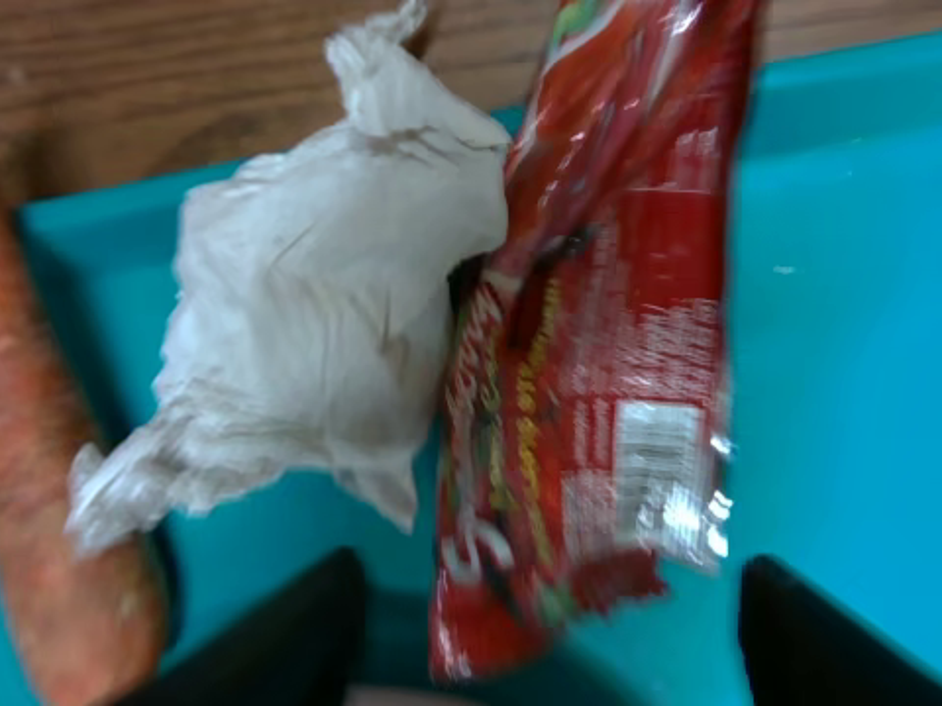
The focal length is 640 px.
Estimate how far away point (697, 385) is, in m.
0.111
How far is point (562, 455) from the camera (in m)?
0.109
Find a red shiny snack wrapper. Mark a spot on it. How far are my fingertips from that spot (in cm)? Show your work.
Where the fingertips would meet: at (548, 581), depth ≈ 9.5 cm
Red shiny snack wrapper: at (585, 399), depth ≈ 10.8 cm
Forward = object depth - fingertip depth = 10.8 - 9.5 = 1.3 cm
Right of the fingertips ≈ 0.6 cm
Down from the fingertips ≈ -2.6 cm
Distance = √(forward² + right² + down²) = √(1.3² + 0.6² + (-2.6)²) = 3.0 cm
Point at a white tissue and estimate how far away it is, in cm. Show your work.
Location: (324, 242)
Edge pixels: (177, 253), (448, 339)
Apparent size = √((448 - 177)² + (339 - 253)²) = 284 px
Physical size ≈ 4.4 cm
Distance = focal length · physical size / apparent size = 640 · 4.4 / 284 = 9.9 cm
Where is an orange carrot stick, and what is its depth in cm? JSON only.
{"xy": [85, 606], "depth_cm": 12.8}
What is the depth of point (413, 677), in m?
0.154
